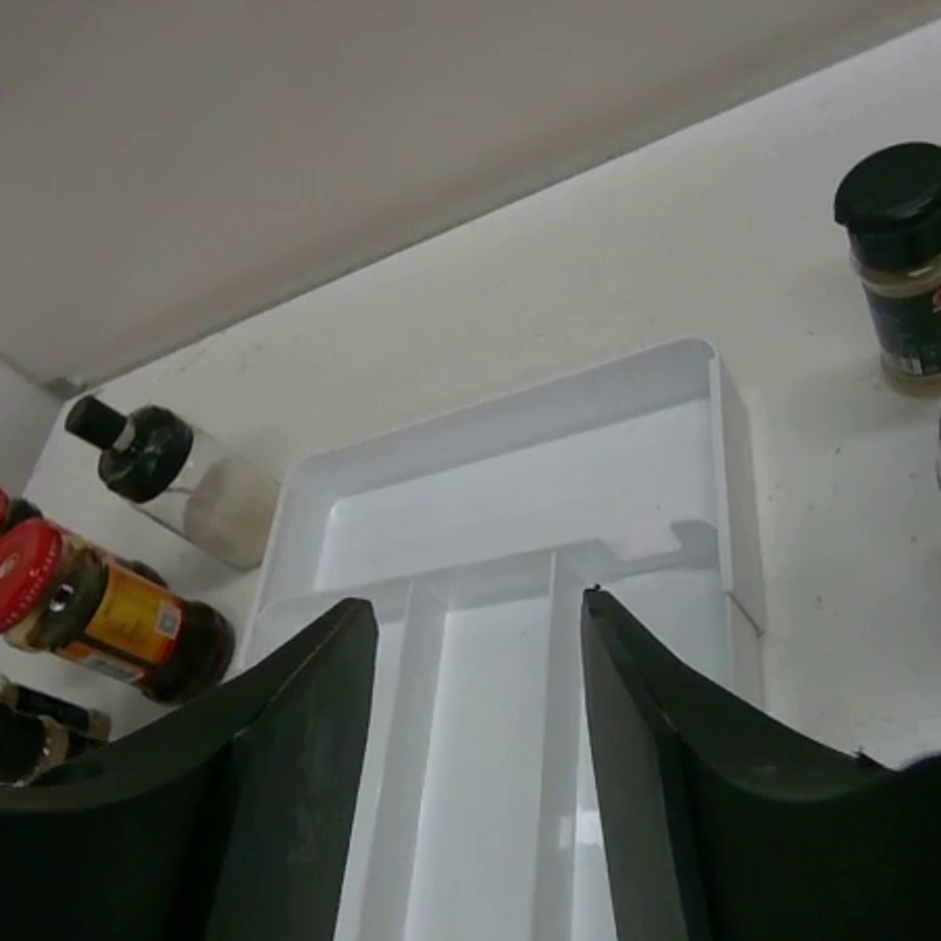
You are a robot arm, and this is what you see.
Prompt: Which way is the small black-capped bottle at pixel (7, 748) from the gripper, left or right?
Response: left

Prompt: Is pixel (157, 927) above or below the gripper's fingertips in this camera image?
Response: below

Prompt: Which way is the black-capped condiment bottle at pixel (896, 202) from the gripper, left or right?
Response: right

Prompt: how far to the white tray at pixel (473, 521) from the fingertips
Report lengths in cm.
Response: 30.4

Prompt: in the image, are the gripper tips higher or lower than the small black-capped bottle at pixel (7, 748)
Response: higher

